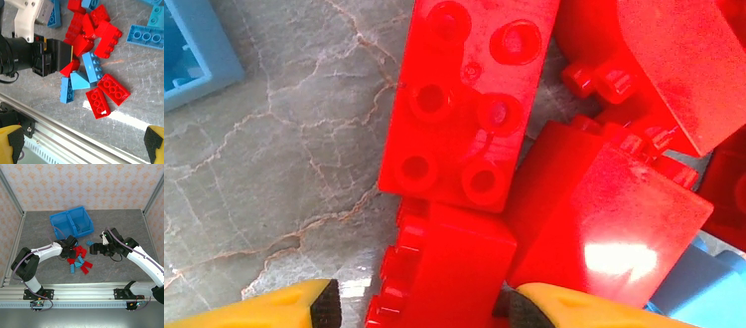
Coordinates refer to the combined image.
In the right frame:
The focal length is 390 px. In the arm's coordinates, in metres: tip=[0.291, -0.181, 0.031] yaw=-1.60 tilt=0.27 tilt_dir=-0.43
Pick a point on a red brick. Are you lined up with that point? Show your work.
Red brick: at (433, 311)
Where the gripper would land: (428, 297)
Offset right in the image ≈ 0.000 m
Offset up in the image ≈ -0.001 m
Image right, in the arm's axes = (cos(yaw), sin(yaw)) = (cos(-1.60), sin(-1.60)) = (-0.029, -1.000)
Image up, in the arm's axes = (-sin(yaw), cos(yaw)) = (1.000, -0.029)
Move = offset right · image right + offset up · image up = 0.000 · (-0.029, -1.000) + (-0.001) · (1.000, -0.029) = (-0.001, 0.000) m
New position = tip + move = (0.291, -0.181) + (-0.001, 0.000) = (0.290, -0.181) m
Length of the move = √((-0.001)² + 0.000²) = 0.001 m
Lined up (within 0.02 m)? 0.001 < 0.02, so yes
